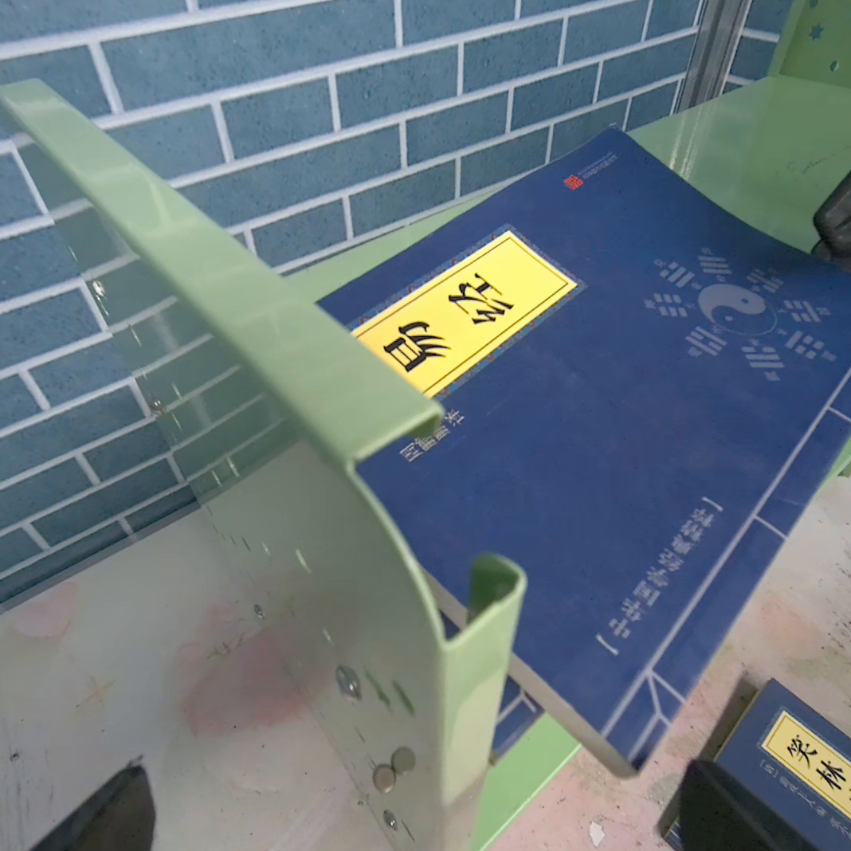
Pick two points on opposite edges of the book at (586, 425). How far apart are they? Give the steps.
Physical span ≈ 12.7 cm
Edge pixels: (354, 280), (779, 546)
Apparent span = √((779 - 354)² + (546 - 280)²) = 501 px
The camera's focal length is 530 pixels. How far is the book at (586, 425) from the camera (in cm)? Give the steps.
Depth = focal length × physical span / apparent span = 530 × 12.7 / 501 = 13.4 cm
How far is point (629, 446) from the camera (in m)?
0.13
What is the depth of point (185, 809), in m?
0.36
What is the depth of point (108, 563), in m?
0.48
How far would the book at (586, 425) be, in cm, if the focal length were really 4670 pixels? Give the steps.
Depth = focal length × physical span / apparent span = 4670 × 12.7 / 501 = 118.4 cm
